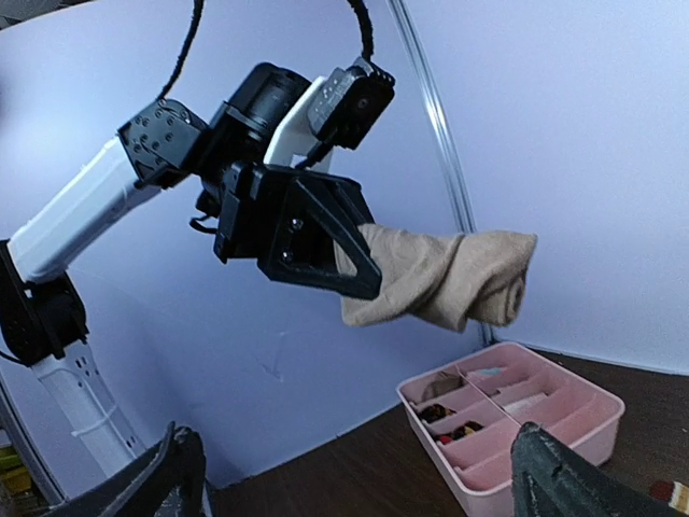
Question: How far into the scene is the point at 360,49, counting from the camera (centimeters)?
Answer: Estimated at 72.2 centimeters.

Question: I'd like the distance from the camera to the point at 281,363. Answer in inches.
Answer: It's roughly 25.5 inches from the lens.

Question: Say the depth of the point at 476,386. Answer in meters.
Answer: Approximately 0.544 meters.

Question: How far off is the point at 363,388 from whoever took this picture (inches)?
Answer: Maybe 28.6 inches.

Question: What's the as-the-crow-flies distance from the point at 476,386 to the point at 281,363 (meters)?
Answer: My estimate is 0.348 meters.

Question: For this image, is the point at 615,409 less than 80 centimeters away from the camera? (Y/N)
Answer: Y

